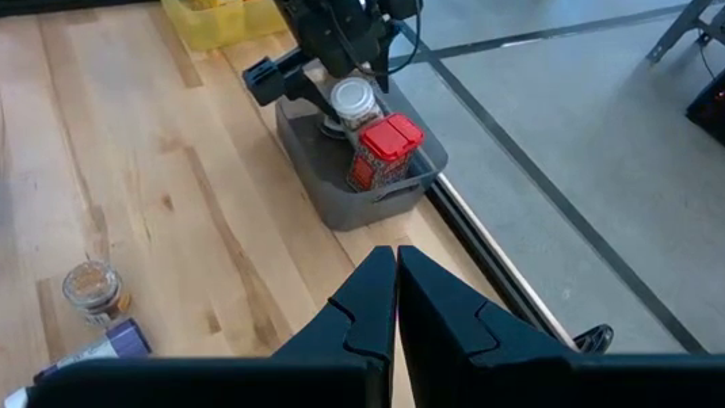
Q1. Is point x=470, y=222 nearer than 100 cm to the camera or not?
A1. Yes.

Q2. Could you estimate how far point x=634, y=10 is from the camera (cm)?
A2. Approximately 300.8 cm.

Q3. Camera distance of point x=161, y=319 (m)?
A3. Approximately 0.396 m.

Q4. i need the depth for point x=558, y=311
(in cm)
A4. Approximately 150.4 cm.

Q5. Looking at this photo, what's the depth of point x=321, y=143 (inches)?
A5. Approximately 21.7 in.

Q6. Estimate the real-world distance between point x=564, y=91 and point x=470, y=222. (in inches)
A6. Approximately 81.9 in.

